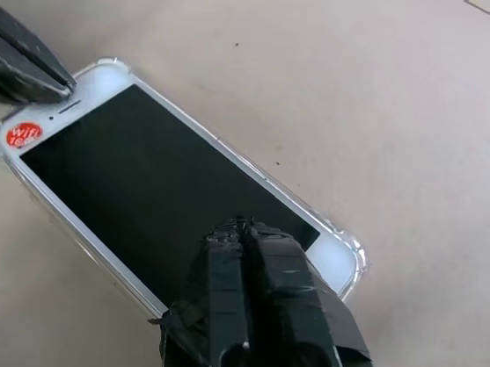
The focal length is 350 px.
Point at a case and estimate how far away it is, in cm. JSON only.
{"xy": [125, 280], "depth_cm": 10.1}
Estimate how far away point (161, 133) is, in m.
0.13
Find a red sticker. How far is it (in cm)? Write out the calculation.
Location: (24, 133)
Endpoints: (7, 141), (39, 126)
Apparent size = √((39 − 7)² + (141 − 126)²) = 35 px
Actual size ≈ 1.2 cm
Distance from the camera = focal length × actual size ÷ apparent size = 350 × 1.2 ÷ 35 = 12.0 cm
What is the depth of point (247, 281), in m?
0.07
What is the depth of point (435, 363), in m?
0.10
